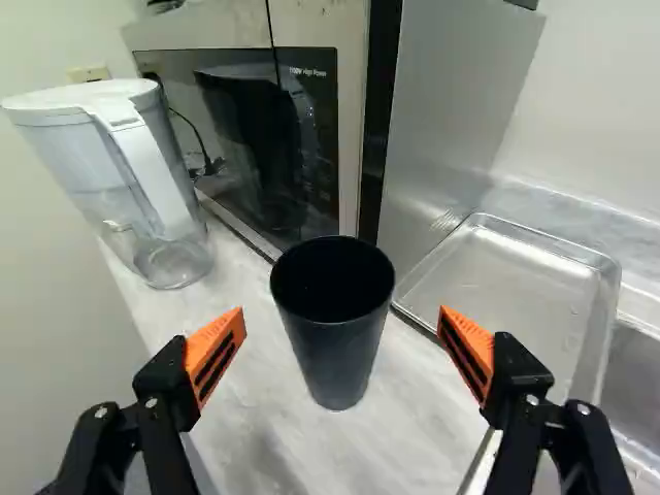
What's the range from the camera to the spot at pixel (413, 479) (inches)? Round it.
9

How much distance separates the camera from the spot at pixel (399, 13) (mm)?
134

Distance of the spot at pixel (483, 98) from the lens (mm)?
275

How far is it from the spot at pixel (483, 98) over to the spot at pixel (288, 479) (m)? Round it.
0.44

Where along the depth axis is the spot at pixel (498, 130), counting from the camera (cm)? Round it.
37

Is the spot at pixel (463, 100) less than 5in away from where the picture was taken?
No

